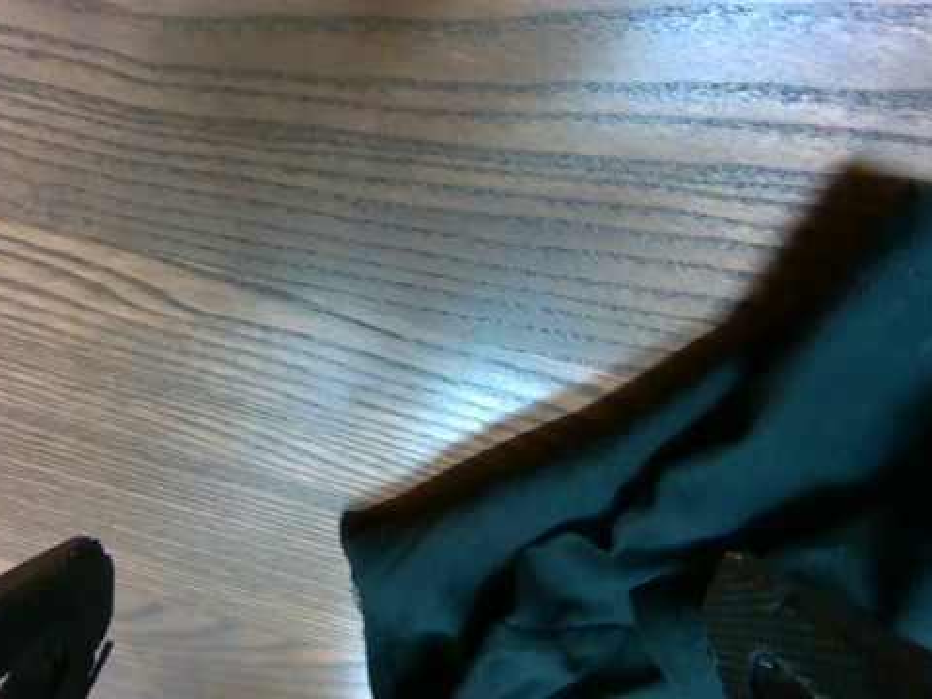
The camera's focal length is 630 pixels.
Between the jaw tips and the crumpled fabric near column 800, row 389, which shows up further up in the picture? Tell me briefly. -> The crumpled fabric near column 800, row 389 is further up in the picture.
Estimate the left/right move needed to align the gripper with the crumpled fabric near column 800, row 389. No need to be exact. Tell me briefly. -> Estimate: 0.10 metres right.
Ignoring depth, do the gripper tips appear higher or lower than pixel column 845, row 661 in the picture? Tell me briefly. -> In the picture, the gripper tips appear higher than pixel column 845, row 661.
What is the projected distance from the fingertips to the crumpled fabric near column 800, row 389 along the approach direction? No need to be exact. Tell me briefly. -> About 0.07 metres along the axis.
